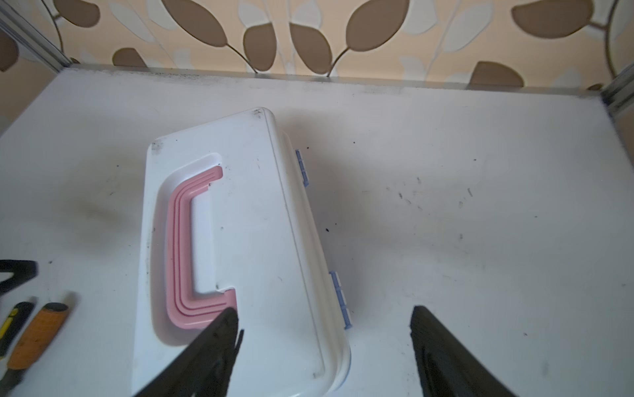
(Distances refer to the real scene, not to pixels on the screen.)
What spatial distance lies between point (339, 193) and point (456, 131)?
219mm

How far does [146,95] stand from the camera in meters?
0.46

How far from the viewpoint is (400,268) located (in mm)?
284

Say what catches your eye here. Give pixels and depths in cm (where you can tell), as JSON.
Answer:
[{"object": "blue hinges", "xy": [339, 298]}, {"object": "white lid", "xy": [253, 223], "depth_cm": 18.8}, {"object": "pink handle", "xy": [182, 247], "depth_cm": 19.0}]

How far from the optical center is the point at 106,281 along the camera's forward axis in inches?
11.98

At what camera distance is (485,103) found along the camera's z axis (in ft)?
1.27

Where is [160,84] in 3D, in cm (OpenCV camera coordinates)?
(-35.3, -21.9, 47.5)

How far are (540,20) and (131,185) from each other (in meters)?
0.69

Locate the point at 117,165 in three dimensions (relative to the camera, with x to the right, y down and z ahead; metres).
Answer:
(-0.364, -0.047, 0.390)

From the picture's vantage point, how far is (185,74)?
0.49 meters

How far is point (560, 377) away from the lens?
0.23 metres

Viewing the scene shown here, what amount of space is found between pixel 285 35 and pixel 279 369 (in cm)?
47.2

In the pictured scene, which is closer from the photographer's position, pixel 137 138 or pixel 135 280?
pixel 135 280

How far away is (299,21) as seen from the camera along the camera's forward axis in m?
0.39

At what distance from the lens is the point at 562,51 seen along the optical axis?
356 mm

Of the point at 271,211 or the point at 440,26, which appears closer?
the point at 271,211

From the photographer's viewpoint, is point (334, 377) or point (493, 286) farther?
point (493, 286)

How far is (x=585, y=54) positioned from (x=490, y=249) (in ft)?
1.16
